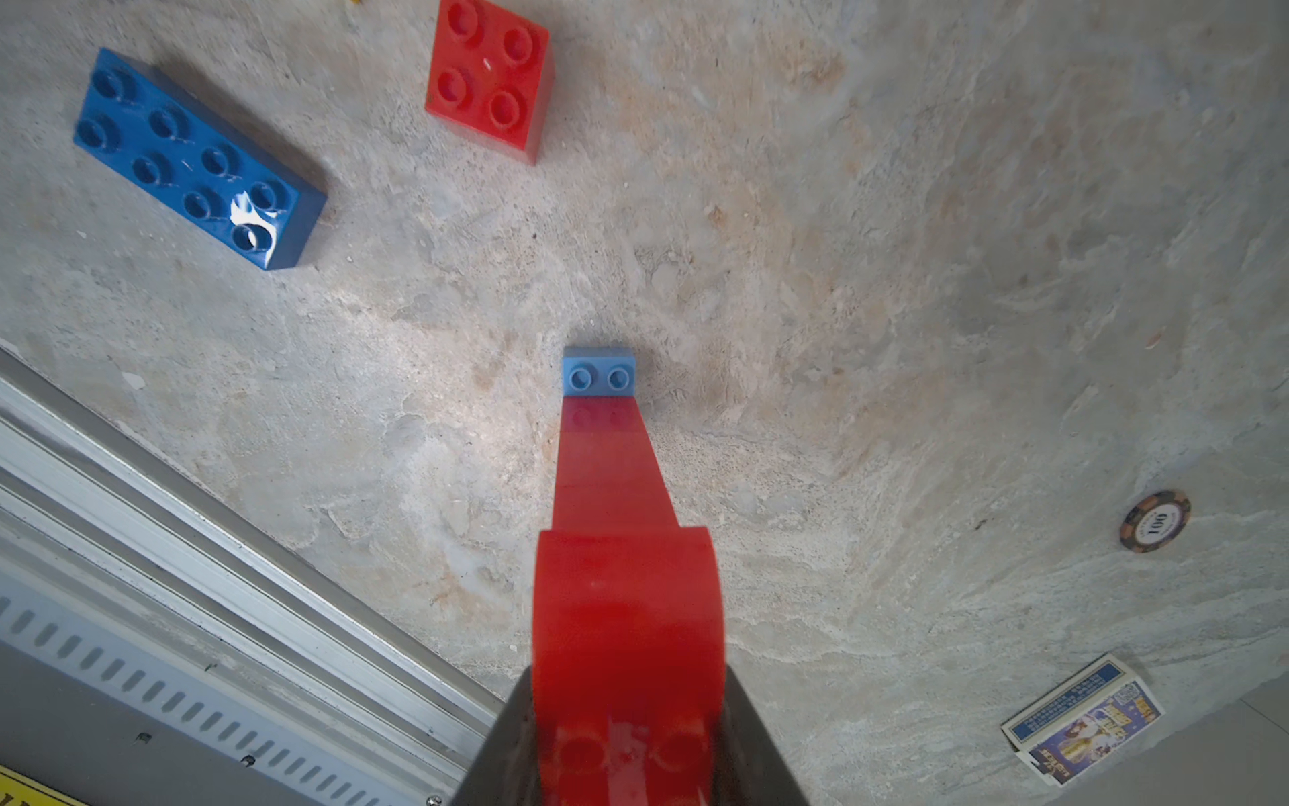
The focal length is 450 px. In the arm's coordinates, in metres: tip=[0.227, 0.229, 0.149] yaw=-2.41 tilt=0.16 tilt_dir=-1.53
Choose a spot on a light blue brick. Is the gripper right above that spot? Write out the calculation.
Light blue brick: pixel (599, 375)
Going straight down, the gripper lands at: (601, 433)
Gap right in the picture ≈ -0.001 m
Gap up in the picture ≈ 0.033 m
Picture right, in the arm's axes = (cos(yaw), sin(yaw)) = (cos(-2.41), sin(-2.41)) = (-0.744, -0.668)
Picture up, in the arm's axes = (-sin(yaw), cos(yaw)) = (0.668, -0.744)
Move = gap right × picture right + gap up × picture up = -0.001 × (-0.744, -0.668) + 0.033 × (0.668, -0.744) = (0.023, -0.024) m
Goal = tip + move = (0.227, 0.229) + (0.023, -0.024) = (0.250, 0.205) m
Distance to move = √(0.023² + (-0.024)²) = 0.033 m
Lined up (within 0.02 m)? 0.033 ≥ 0.02, so no
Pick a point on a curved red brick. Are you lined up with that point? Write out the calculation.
Curved red brick: pixel (627, 608)
Going straight down, the gripper lands at: (601, 433)
Gap right in the picture ≈ -0.002 m
Gap up in the picture ≈ 0.028 m, after correcting for the viewing angle (in raw pixels, the point is below the landing spot)
Picture right, in the arm's axes = (cos(yaw), sin(yaw)) = (cos(-2.41), sin(-2.41)) = (-0.744, -0.668)
Picture up, in the arm's axes = (-sin(yaw), cos(yaw)) = (0.668, -0.744)
Move = gap right × picture right + gap up × picture up = -0.002 × (-0.744, -0.668) + 0.028 × (0.668, -0.744) = (0.020, -0.019) m
Goal = tip + move = (0.227, 0.229) + (0.020, -0.019) = (0.247, 0.210) m
Distance to move = √(0.020² + (-0.019)²) = 0.028 m
Lined up (within 0.02 m)? 0.028 ≥ 0.02, so no
